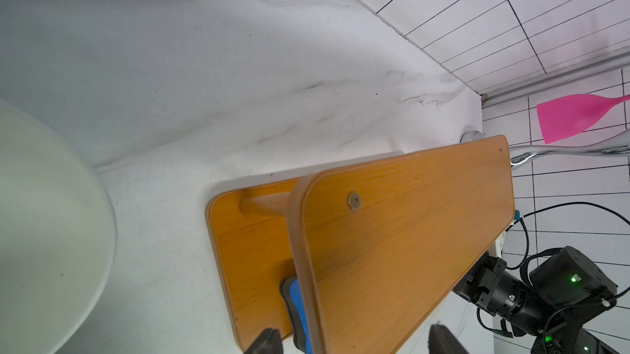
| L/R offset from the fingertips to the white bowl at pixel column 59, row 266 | 15.1cm to the left. |
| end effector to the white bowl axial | 3.8cm. |
